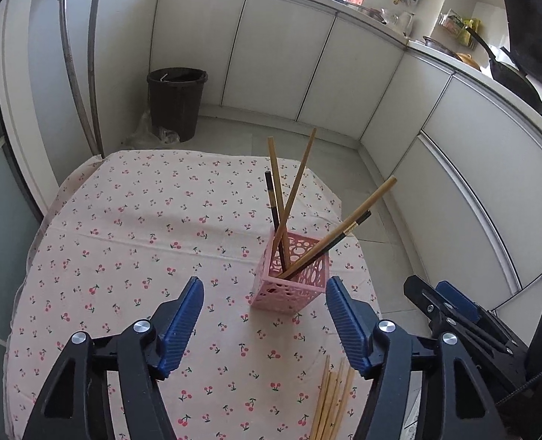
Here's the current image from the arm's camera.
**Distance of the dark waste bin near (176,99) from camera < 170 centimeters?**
Yes.

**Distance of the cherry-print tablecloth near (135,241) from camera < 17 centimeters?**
No.

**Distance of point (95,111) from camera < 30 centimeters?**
No.

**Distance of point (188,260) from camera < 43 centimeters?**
Yes.

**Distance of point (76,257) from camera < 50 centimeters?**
Yes.

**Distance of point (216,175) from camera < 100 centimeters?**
Yes.

